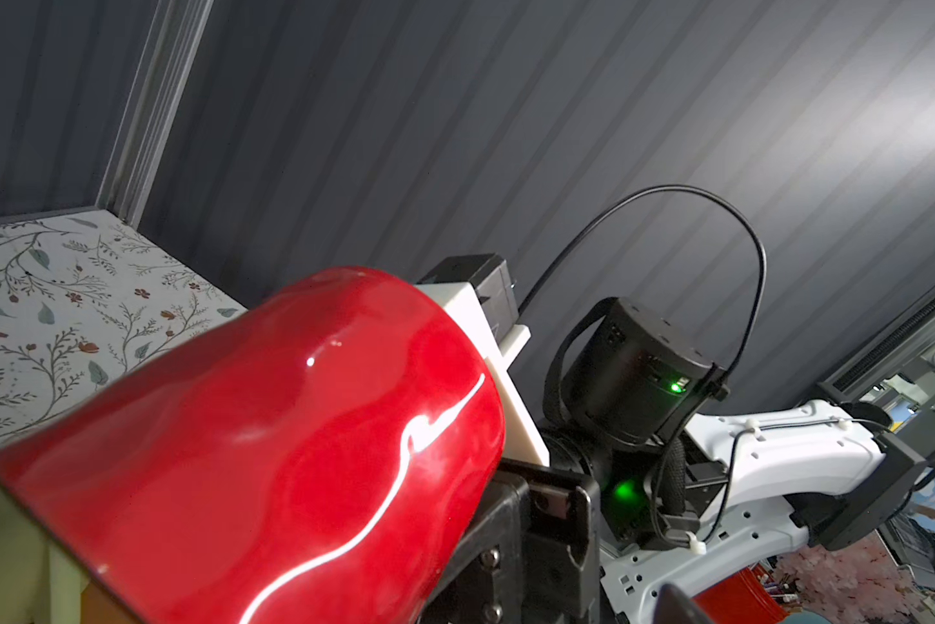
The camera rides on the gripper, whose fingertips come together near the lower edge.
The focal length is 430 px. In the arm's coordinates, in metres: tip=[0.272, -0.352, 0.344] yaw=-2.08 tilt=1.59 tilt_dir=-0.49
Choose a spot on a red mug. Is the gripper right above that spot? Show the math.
Red mug: pixel (262, 477)
Where the gripper would land: below the image
Gap right in the image ≈ -0.052 m
Gap up in the image ≈ -0.007 m, ignoring height (the point only appears above the landing spot because of the viewpoint)
Image right, in the arm's axes = (cos(yaw), sin(yaw)) = (cos(-2.08), sin(-2.08)) = (-0.487, -0.873)
Image up, in the arm's axes = (-sin(yaw), cos(yaw)) = (0.873, -0.487)
Move = gap right × image right + gap up × image up = -0.052 × (-0.487, -0.873) + (-0.007) × (0.873, -0.487) = (0.019, 0.049) m
Goal = tip + move = (0.272, -0.352) + (0.019, 0.049) = (0.291, -0.303) m
Length of the move = √(0.019² + 0.049²) = 0.053 m
Lined up (within 0.02 m)? 0.053 ≥ 0.02, so no
